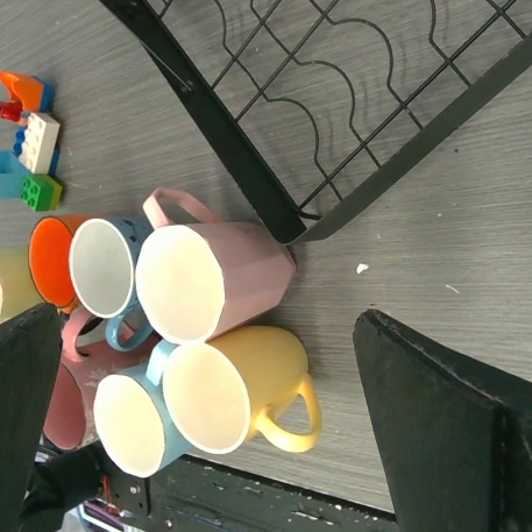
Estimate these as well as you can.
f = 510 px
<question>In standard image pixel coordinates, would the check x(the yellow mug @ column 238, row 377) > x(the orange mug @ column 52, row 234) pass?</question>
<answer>yes</answer>
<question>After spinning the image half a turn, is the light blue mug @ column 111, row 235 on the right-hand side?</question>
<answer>yes</answer>
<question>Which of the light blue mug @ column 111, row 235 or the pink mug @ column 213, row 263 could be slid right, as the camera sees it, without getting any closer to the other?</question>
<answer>the pink mug</answer>
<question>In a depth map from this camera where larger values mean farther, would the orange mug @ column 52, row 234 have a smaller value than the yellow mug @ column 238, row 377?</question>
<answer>no</answer>
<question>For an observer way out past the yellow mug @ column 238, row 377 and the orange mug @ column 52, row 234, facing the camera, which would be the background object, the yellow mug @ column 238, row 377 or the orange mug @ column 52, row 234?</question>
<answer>the yellow mug</answer>
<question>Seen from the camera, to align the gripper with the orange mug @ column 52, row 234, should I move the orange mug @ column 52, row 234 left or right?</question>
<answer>right</answer>
